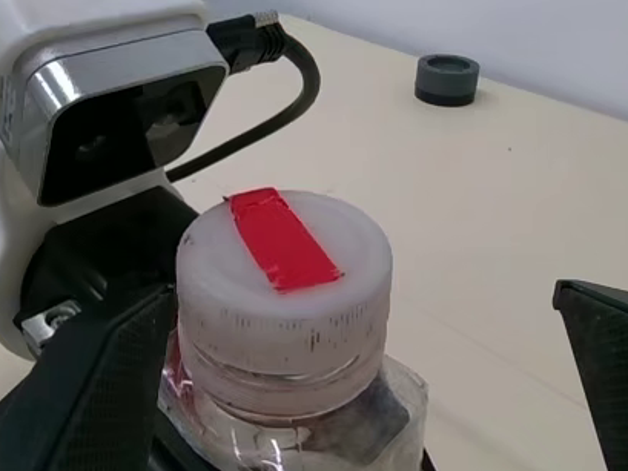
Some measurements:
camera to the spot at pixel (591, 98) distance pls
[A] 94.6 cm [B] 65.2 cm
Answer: B
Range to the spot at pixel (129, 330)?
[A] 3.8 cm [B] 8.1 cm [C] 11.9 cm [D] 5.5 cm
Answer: B
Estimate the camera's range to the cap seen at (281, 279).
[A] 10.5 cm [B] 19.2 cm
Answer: A
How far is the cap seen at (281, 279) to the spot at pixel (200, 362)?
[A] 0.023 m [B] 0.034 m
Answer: A
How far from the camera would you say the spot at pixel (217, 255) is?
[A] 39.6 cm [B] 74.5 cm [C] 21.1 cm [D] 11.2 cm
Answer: D
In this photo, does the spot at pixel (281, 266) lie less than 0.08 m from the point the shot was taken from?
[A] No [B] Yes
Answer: A
